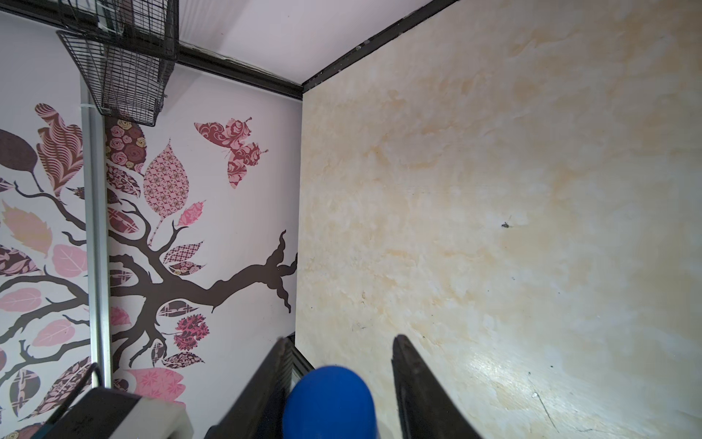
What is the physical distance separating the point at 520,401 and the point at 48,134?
855 mm

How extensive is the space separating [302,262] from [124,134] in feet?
1.623

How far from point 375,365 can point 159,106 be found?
2.174ft

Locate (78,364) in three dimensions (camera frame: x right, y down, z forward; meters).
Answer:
(-0.542, 0.303, 0.509)

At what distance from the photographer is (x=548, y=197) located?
269mm

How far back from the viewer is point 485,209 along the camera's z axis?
1.047ft

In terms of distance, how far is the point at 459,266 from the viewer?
1.139ft

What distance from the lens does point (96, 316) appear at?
1.637 ft

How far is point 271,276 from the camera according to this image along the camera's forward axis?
2.488 ft

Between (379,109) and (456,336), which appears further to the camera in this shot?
(379,109)

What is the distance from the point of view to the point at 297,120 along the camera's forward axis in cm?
77.1

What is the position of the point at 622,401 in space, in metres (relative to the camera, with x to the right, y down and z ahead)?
(0.260, 0.167, 0.227)

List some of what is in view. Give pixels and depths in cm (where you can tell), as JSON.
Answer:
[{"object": "black wire basket", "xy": [121, 57]}, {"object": "blue cap", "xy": [328, 402], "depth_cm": 7.6}]

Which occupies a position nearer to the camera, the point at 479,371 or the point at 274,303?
the point at 479,371

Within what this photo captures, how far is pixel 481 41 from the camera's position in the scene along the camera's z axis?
32.4 cm

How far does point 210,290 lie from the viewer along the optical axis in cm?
65.7

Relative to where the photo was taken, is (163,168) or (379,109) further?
(163,168)

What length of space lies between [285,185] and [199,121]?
0.270 m
